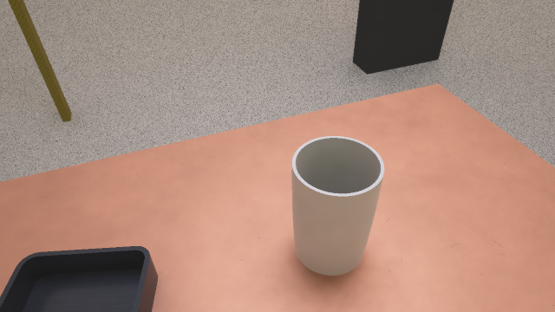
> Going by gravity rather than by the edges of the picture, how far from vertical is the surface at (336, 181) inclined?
1 deg
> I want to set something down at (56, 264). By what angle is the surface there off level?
90 deg
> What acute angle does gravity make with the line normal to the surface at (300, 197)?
90 deg
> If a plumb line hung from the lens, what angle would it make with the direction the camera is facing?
50 deg
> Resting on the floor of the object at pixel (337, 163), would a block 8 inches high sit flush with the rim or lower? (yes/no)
No
